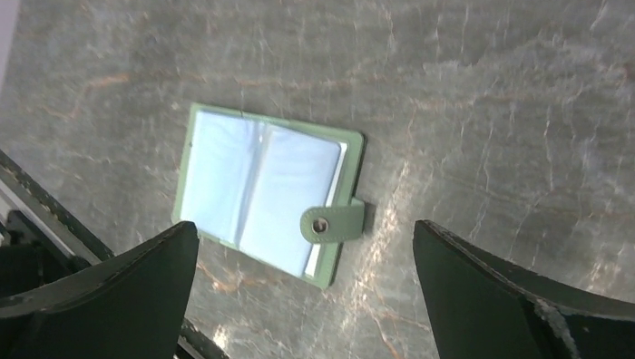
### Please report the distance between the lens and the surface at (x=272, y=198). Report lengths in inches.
Approx. 10.9 inches.

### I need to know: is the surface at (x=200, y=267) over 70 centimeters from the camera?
Nope.

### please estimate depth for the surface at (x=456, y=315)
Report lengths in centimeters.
Approx. 10.8 centimeters.

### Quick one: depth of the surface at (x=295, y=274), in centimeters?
Approx. 26.4 centimeters.

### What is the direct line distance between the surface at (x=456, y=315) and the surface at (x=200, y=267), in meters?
Approx. 0.254 meters.

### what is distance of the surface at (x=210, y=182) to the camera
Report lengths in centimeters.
Approx. 30.9 centimeters.

